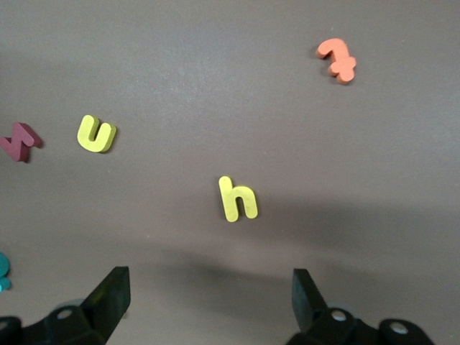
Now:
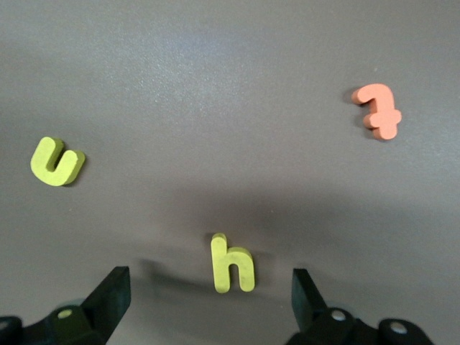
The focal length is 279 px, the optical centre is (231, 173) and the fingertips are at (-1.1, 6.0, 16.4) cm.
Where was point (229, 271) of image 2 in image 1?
[236, 203]
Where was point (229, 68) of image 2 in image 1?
[217, 44]
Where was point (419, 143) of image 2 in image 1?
[374, 81]
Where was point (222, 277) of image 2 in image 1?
[231, 208]
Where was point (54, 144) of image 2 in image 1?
[93, 120]
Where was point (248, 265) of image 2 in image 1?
[250, 196]
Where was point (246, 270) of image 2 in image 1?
[249, 201]
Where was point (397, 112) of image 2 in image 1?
[351, 58]
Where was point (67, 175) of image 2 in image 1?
[104, 143]
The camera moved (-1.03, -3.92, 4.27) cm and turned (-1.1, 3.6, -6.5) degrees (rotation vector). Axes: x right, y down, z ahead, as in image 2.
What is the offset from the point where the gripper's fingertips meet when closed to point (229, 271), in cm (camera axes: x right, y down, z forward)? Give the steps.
Same point in image 1: (236, 203)
Lens distortion: small
With the camera's turn undone = (236, 203) rotated by (1.1, -3.6, 6.5) degrees = (215, 197)
Disparity in y = 197 − 271 = -74 px
Pixels from centre = 197 − 173 = 24 px
Depth = (focal length × move down − pixels from centre × move ahead) / disparity = (279 × (-3.92) − 24 × 4.27) / (-74) = (-1093.68 − 102.48) / (-74) = -1196.16 / (-74) = 16.2 cm
Right of the camera = (x − centre x) × depth / focal length = (229 − 231) × 16.2 / 279 = -0.1 cm
Down from the camera = (y − centre y) × depth / focal length = (271 − 173) × 16.2 / 279 = 5.7 cm
Offset = (right, down, depth) − fingertips = (-0.1, 5.7, 16.2) − (-1.1, 6.0, 16.4) = (1.0, -0.3, -0.2) cm
If I closed now, would that point be between the fingertips? yes
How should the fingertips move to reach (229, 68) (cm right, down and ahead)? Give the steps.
Same point in image 1: (217, 44)
Lens distortion: small
With the camera's turn undone = (217, 44) rotated by (1.1, -3.6, 6.5) degrees = (214, 35)
Disparity in y = 35 − 68 = -33 px
Pixels from centre = 35 − 173 = -138 px
Depth = (focal length × move down − pixels from centre × move ahead) / disparity = (279 × (-3.92) − (-138) × 4.27) / (-33) = (-1093.68 − (-589.26)) / (-33) = -504.42 / (-33) = 15.3 cm
Right of the camera = (x − centre x) × depth / focal length = (229 − 231) × 15.3 / 279 = -0.1 cm
Down from the camera = (y − centre y) × depth / focal length = (68 − 173) × 15.3 / 279 = -5.8 cm
Offset = (right, down, depth) − fingertips = (-0.1, -5.8, 15.3) − (-1.1, 6.0, 16.4) = (1.0, -11.8, -1.1) cm
If I closed now, would that point be between the fingertips? no
